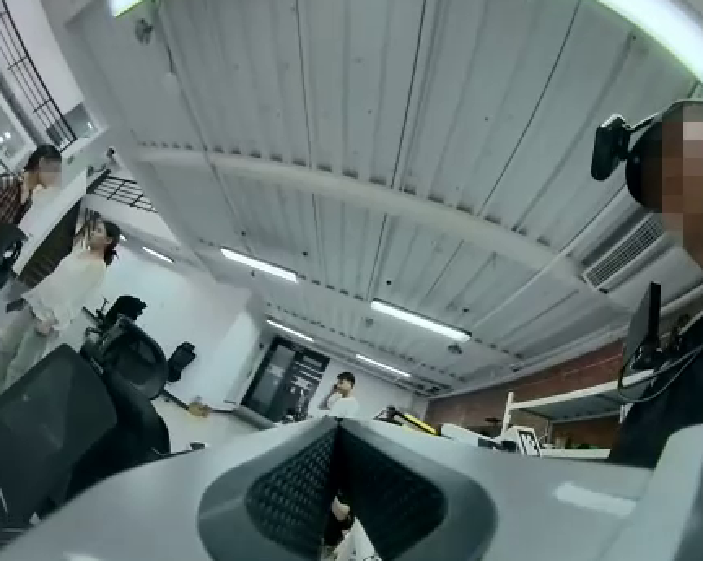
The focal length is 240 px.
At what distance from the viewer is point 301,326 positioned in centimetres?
515.1

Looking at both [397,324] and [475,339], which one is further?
[397,324]

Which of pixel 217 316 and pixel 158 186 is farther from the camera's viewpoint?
pixel 217 316

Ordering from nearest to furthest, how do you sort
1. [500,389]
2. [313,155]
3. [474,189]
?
[474,189], [313,155], [500,389]

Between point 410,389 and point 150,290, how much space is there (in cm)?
626.4

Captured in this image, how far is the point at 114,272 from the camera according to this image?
178.57 inches

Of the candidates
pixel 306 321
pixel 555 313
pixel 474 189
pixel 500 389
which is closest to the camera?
pixel 474 189

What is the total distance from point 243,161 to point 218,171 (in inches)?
13.83

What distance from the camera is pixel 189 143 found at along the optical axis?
2.232 m

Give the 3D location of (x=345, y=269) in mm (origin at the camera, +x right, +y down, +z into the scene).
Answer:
(-74, -152, 3238)

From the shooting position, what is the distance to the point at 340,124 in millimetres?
1634

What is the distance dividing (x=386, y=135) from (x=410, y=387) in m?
4.957

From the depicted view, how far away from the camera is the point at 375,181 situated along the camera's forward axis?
1.966 meters

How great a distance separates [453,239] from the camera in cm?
214.4

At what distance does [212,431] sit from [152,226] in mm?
4478

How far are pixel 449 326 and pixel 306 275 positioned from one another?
222.5cm

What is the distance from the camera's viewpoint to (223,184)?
2.646 meters

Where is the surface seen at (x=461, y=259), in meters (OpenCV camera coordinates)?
(1.065, -0.212, 2.294)

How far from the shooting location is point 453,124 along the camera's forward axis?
1365 mm

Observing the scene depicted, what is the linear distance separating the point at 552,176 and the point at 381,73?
1.260 meters

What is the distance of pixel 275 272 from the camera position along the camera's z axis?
3029mm

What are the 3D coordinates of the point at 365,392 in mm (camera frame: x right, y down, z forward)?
(314, 2406, 4961)

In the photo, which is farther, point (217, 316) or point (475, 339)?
point (217, 316)
